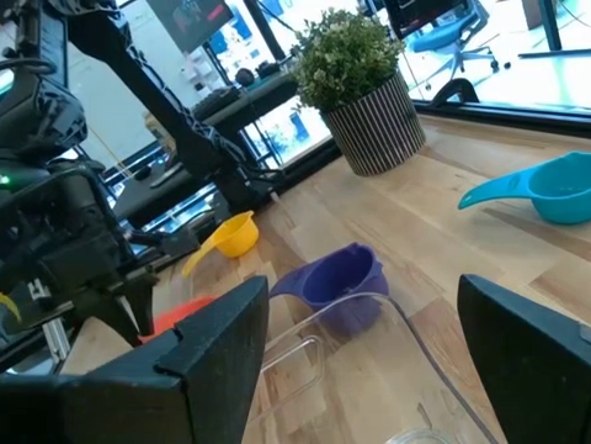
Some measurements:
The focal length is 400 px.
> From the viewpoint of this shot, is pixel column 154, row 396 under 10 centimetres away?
yes
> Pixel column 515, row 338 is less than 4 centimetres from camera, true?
no
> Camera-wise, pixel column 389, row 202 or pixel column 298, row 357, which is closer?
pixel column 298, row 357
